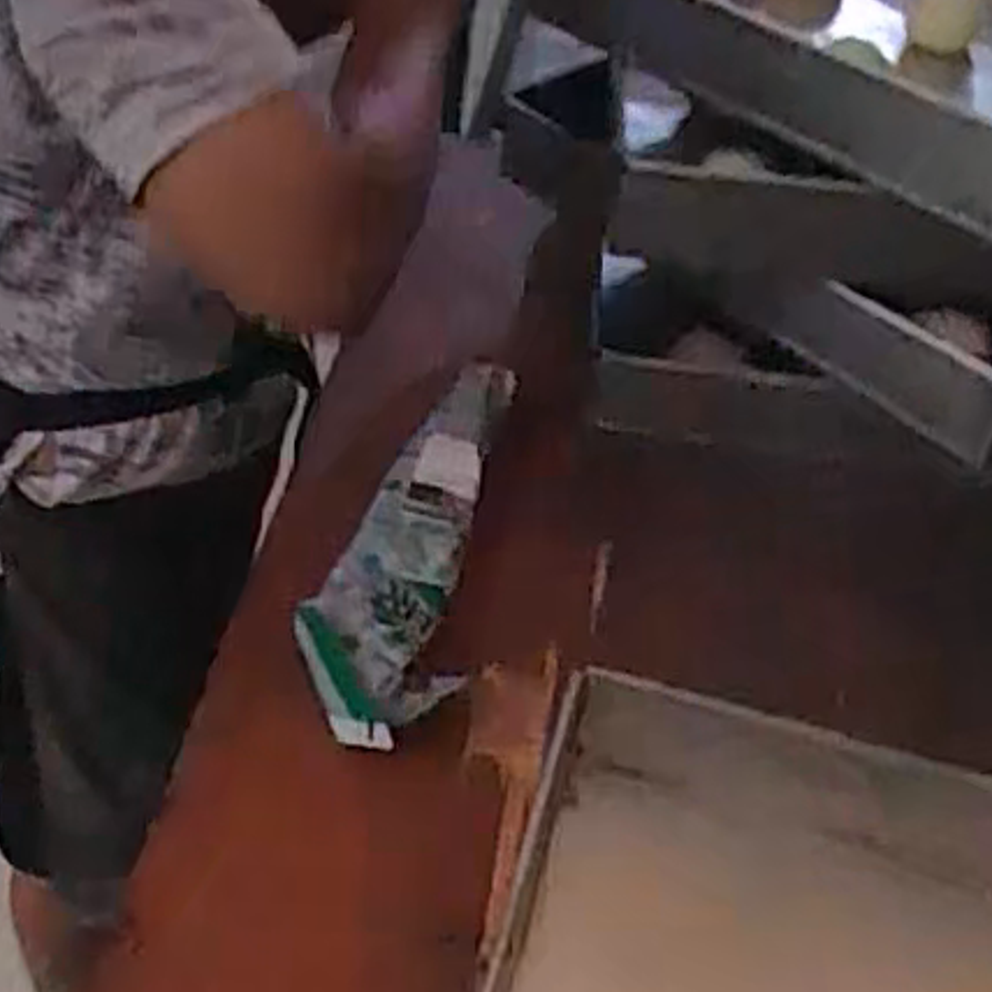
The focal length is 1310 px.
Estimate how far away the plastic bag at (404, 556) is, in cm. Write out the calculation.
Opposite edges: (455, 378), (392, 749)
True size ≈ 21.8 cm
Size in pixels = √((455 - 392)² + (749 - 378)²) = 376 px
Distance = focal length · true size / size in pixels = 1310 · 21.8 / 376 = 76.0 cm
